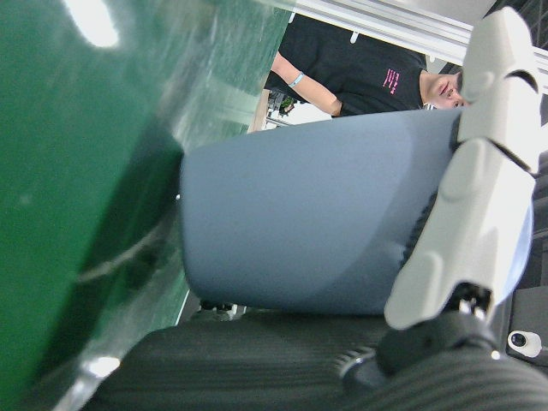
How far away from the viewer does the cup @ (x=300, y=223) sit? No need to be exact. Reply in plain English.
That's 102 millimetres.

What is the depth value of the surface at (x=117, y=398)? No need to be exact. Reply in plain English.
The surface at (x=117, y=398) sits about 75 millimetres away.

How far does the surface at (x=50, y=145) lie from the point of view of this shot? No need to be exact. Reply in plain English.
Maybe 65 millimetres.

